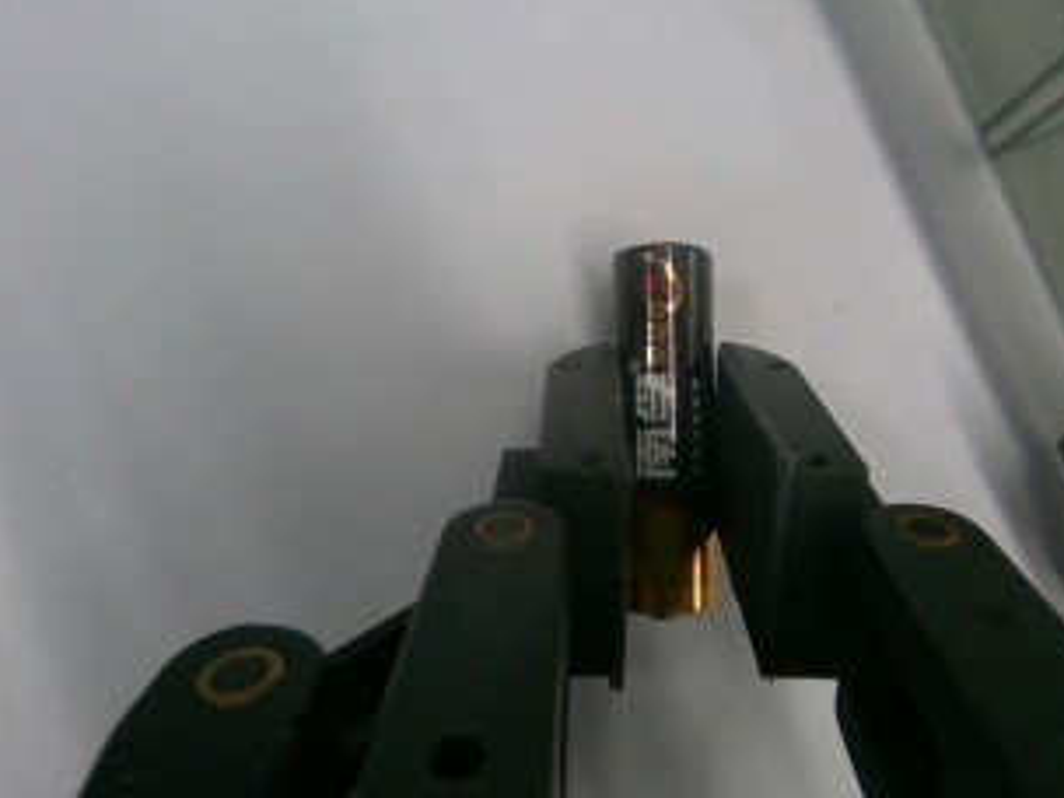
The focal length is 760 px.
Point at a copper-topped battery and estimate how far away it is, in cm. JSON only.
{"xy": [663, 271], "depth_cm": 9.2}
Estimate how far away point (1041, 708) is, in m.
0.050
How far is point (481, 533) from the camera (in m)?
0.070
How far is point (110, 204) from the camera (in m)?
0.120
